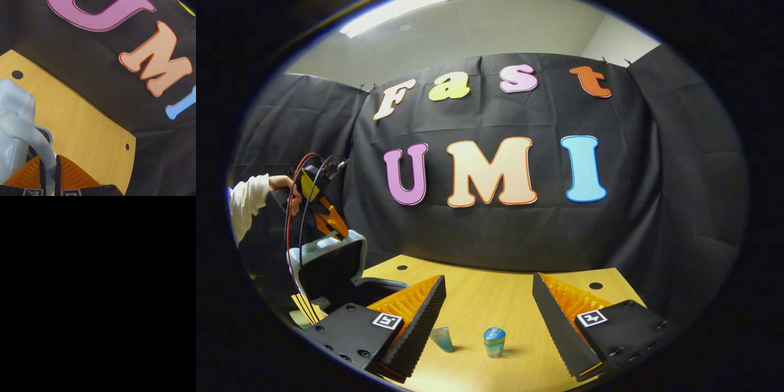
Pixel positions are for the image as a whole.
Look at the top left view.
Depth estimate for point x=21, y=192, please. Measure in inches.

Approximately 1.7 in.

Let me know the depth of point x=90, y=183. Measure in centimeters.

Approximately 7.6 cm.

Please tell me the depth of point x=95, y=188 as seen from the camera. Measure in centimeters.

Approximately 6.5 cm.

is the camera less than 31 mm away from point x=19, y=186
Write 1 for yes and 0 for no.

0

